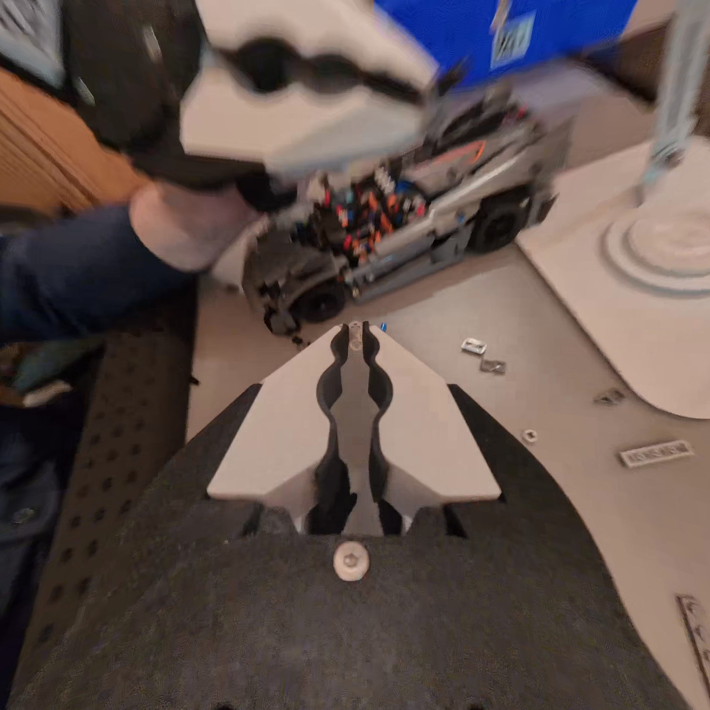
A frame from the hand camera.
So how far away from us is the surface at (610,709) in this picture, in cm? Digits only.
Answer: 3.6
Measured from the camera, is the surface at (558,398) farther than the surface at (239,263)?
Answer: nope
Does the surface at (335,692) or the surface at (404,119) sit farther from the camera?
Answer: surface at (404,119)
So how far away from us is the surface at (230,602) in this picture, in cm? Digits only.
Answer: 4.5
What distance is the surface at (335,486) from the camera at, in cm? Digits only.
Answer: 20.6
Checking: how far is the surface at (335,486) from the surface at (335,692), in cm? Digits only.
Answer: 17.6
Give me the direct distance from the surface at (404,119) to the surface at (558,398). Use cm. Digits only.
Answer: 18.4
